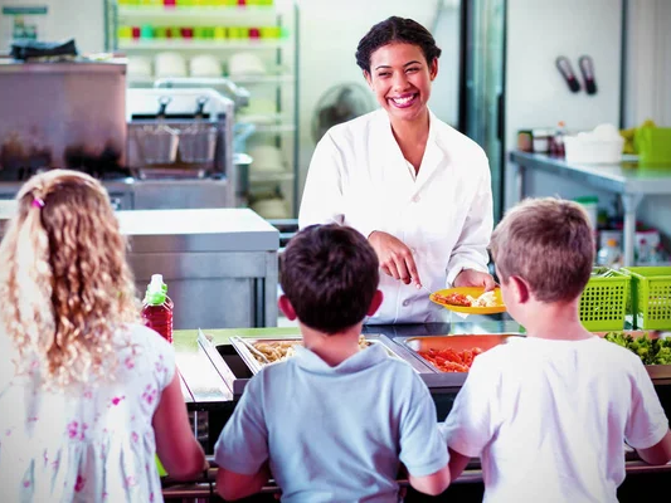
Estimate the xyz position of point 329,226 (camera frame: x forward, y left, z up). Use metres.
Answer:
(1.67, 0.01, 0.04)

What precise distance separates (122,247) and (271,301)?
2201 millimetres

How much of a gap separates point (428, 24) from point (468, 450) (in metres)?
7.17

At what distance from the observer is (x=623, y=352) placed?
1740 millimetres

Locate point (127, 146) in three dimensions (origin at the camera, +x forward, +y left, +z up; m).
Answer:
(5.56, 1.12, 0.56)

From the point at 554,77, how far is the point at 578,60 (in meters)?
0.20

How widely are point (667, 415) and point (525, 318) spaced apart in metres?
0.69

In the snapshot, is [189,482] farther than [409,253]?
No

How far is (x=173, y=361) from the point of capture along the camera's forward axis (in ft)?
5.39

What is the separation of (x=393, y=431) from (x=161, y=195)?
12.6 feet

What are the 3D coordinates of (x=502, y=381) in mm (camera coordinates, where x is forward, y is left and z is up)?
(1689, -272, -212)

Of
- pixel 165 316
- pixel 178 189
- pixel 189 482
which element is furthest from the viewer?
pixel 178 189

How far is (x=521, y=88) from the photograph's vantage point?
7.45 meters

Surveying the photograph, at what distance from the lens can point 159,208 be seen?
17.5 ft

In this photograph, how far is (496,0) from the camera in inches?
300

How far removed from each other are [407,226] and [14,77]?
11.7 feet

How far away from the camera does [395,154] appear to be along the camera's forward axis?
2.83 m

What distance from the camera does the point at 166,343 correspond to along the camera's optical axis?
164 centimetres

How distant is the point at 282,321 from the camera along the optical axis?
6.13 m

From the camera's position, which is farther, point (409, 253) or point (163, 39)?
point (163, 39)

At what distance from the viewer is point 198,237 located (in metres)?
3.63

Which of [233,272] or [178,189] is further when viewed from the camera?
[178,189]

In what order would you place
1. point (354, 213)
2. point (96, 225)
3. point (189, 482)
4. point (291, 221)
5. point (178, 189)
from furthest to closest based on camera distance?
point (291, 221) → point (178, 189) → point (354, 213) → point (189, 482) → point (96, 225)
